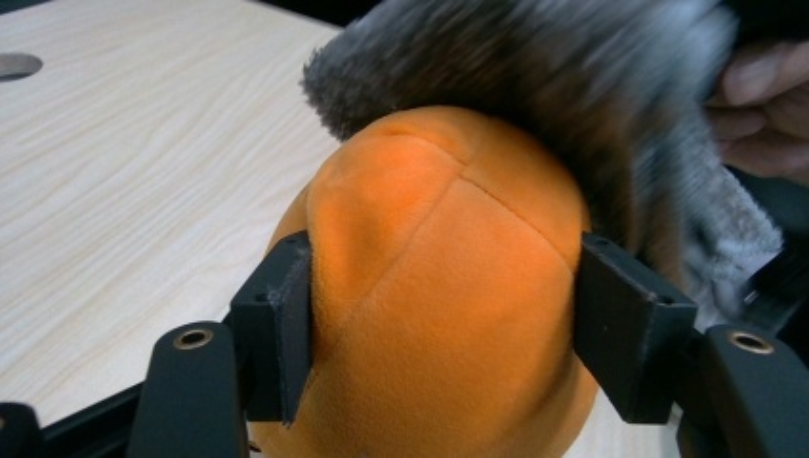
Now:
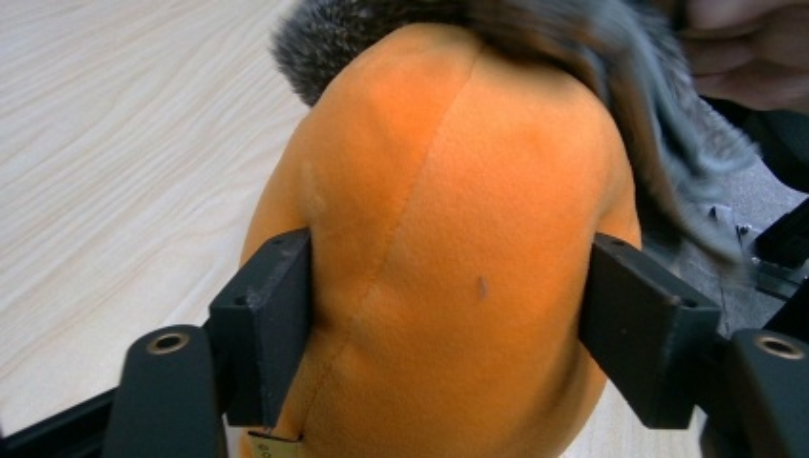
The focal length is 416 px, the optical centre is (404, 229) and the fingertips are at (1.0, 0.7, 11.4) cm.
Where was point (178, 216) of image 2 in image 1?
[203, 249]
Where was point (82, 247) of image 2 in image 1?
[120, 274]
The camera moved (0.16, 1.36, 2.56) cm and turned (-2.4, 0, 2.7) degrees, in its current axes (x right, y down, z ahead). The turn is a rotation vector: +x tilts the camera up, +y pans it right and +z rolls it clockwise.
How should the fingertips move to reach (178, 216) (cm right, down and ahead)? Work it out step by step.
In image 1: (203, 249)
Lens distortion: small
Without the rotation = (203, 249) rotated by (2.4, 0, -2.7) degrees = (204, 241)
Disparity in x = 204 − 178 = 26 px
Pixels from centre = 204 − 404 = -200 px
Depth = (focal length × move right − pixels from centre × move ahead) ÷ disparity = (416 × 0.16 − (-200) × 2.56) ÷ 26 = (66.56 − (-512)) ÷ 26 = 578.56 ÷ 26 = 22.3 cm
Right of the camera = (x − centre x) × depth ÷ focal length = (178 − 404) × 22.3 ÷ 416 = -12.1 cm
Down from the camera = (y − centre y) × depth ÷ focal length = (216 − 229) × 22.3 ÷ 416 = -0.7 cm
From the fingertips = (right, down, depth) − fingertips = (-12.1, -0.7, 22.3) − (1.0, 0.7, 11.4) = (-13.1, -1.4, 10.9) cm
Would the fingertips close on that exact spot? no
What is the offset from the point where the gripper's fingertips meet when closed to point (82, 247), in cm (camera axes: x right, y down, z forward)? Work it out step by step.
In image 1: (120, 274)
Lens distortion: small
Without the rotation = (120, 274) rotated by (2.4, 0, -2.7) degrees = (123, 270)
Disparity in x = 123 − 82 = 41 px
Pixels from centre = 123 − 404 = -281 px
Depth = (focal length × move right − pixels from centre × move ahead) ÷ disparity = (416 × 0.16 − (-281) × 2.56) ÷ 41 = (66.56 − (-719.36)) ÷ 41 = 785.92 ÷ 41 = 19.2 cm
Right of the camera = (x − centre x) × depth ÷ focal length = (82 − 404) × 19.2 ÷ 416 = -14.9 cm
Down from the camera = (y − centre y) × depth ÷ focal length = (247 − 229) × 19.2 ÷ 416 = 0.8 cm
From the fingertips = (right, down, depth) − fingertips = (-14.9, 0.8, 19.2) − (1.0, 0.7, 11.4) = (-15.9, 0.1, 7.8) cm
Would the fingertips close on that exact spot? no
